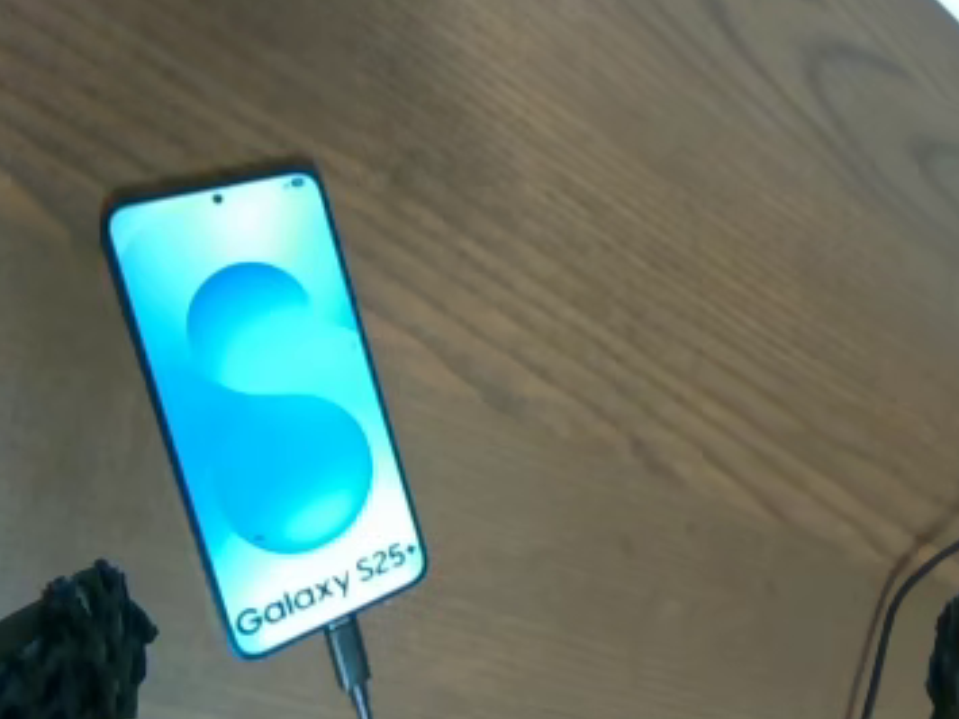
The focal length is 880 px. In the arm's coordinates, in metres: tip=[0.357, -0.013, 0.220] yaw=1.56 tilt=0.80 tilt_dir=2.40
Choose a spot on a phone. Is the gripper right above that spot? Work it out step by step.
Phone: at (225, 258)
Spot straight below the gripper: (127, 492)
Gap right in the picture ≈ 0.024 m
Gap up in the picture ≈ 0.078 m
Picture right, in the arm's axes = (cos(yaw), sin(yaw)) = (cos(1.56), sin(1.56)) = (0.011, 1.000)
Picture up, in the arm's axes = (-sin(yaw), cos(yaw)) = (-1.000, 0.011)
Move = gap right × picture right + gap up × picture up = 0.024 × (0.011, 1.000) + 0.078 × (-1.000, 0.011) = (-0.078, 0.025) m
Target = tip + move = (0.357, -0.013) + (-0.078, 0.025) = (0.279, 0.012) m
Distance to move = √((-0.078)² + 0.025²) = 0.082 m
Lined up (within 0.02 m)? 0.082 ≥ 0.02, so no
